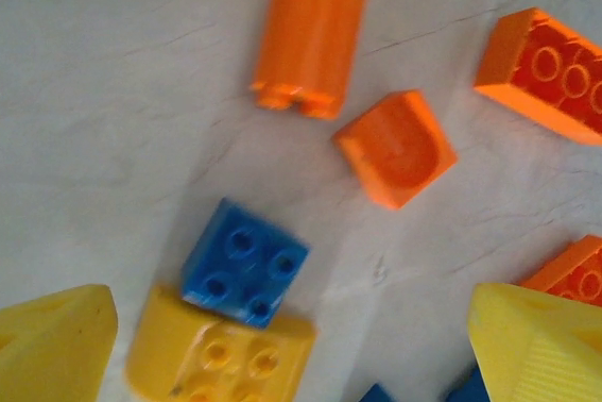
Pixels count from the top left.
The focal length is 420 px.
- Does a rightward nudge carry the yellow lego near [191, 354] toward the centre or away from the centre of the image?
= toward the centre
- Suppose an object were set at the exact midpoint of the small orange brick near [396, 147] and the blue brick near [243, 264]. Would it show up left of the small orange brick near [396, 147] in the image?
= yes
- Claim one: the blue brick near [243, 264] sits left of the small orange brick near [396, 147]. Claim two: the blue brick near [243, 264] sits right of the small orange brick near [396, 147]. Which claim is true, the second claim or the first claim?
= the first claim
- Scanning this image left to right, as in English, would you reach the yellow lego near [191, 354] after or before the centre?
= before
